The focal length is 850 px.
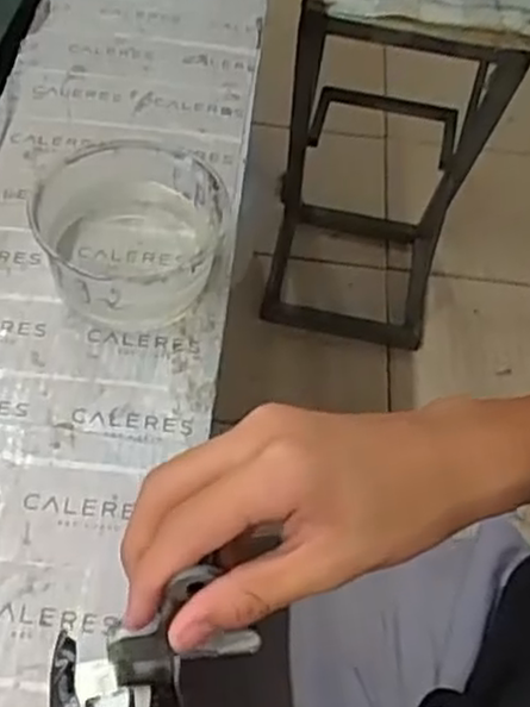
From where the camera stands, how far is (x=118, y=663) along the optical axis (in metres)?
0.34

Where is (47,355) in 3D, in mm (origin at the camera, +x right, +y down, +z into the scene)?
(-131, 1, 503)

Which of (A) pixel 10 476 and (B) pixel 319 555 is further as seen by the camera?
(A) pixel 10 476

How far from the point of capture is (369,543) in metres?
0.32

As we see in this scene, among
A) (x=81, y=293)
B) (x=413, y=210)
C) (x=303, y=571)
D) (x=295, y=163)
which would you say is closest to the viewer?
(x=303, y=571)

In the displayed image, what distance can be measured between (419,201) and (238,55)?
1.21 metres

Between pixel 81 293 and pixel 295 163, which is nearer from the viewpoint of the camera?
pixel 81 293

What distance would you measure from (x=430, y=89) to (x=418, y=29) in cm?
38.3

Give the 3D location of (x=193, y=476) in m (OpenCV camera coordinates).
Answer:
(-0.027, 0.047, 0.323)

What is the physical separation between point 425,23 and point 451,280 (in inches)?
26.65

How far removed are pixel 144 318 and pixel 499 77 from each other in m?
0.79

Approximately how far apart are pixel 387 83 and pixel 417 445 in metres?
1.21

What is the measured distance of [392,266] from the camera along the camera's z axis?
166.6 cm

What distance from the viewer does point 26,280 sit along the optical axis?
1.748 feet

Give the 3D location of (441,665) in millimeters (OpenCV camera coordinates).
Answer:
(105, 187, 527)

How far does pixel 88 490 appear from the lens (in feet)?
1.51

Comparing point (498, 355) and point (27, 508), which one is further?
point (498, 355)

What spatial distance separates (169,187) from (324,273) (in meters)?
1.11

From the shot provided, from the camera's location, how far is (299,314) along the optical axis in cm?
157.4

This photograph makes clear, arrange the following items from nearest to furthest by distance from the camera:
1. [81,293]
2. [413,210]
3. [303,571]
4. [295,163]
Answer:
[303,571]
[81,293]
[295,163]
[413,210]

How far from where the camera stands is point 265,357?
5.095 feet

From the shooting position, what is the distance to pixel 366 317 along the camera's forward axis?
1582 millimetres

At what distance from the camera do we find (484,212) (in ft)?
5.68
